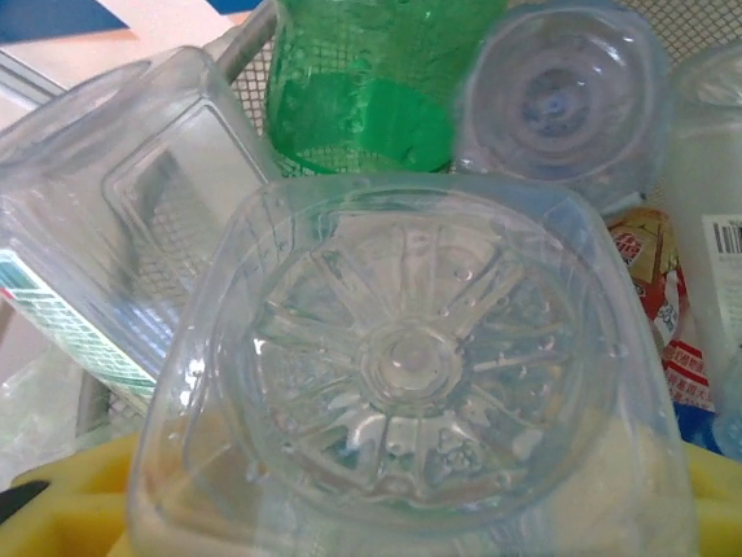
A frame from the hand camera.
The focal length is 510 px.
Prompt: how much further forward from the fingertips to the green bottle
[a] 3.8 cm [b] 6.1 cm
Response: b

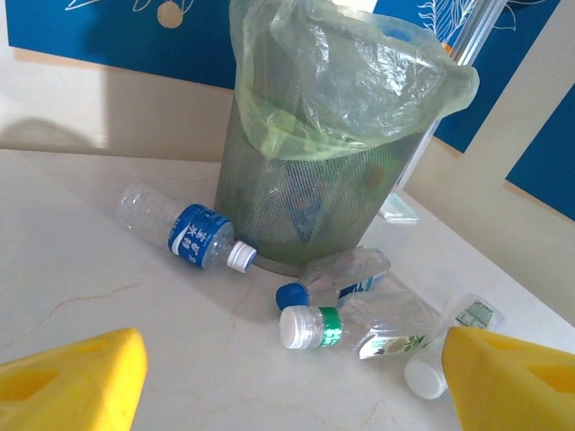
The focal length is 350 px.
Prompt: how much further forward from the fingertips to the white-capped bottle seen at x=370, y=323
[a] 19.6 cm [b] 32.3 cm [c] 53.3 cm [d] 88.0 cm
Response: a

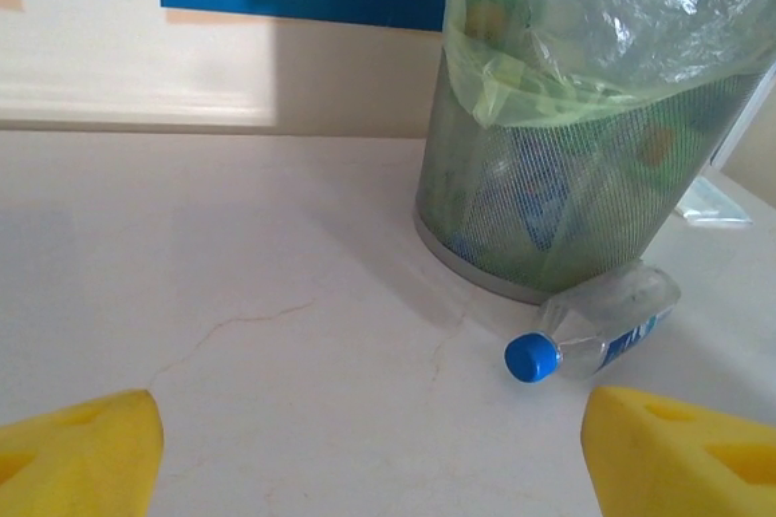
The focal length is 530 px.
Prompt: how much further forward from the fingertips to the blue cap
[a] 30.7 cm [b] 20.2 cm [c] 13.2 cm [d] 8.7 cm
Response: b

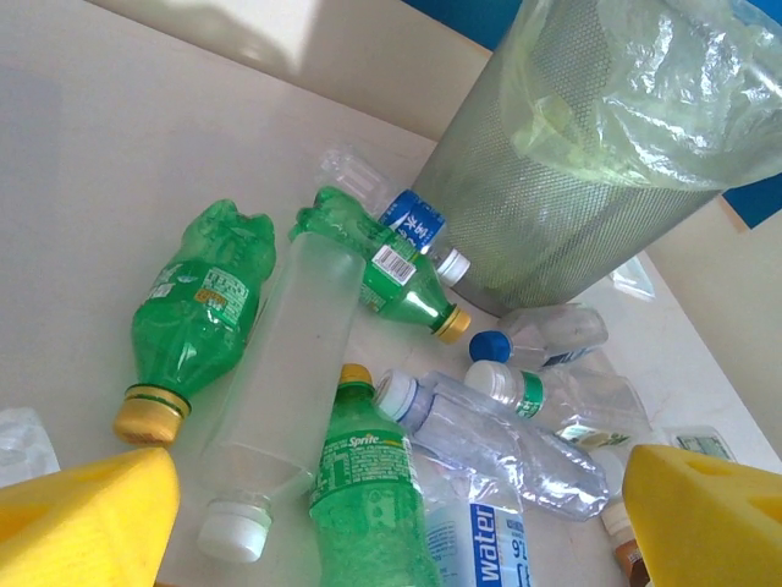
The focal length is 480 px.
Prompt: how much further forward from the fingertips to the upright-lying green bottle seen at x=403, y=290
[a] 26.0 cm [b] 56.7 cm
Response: a

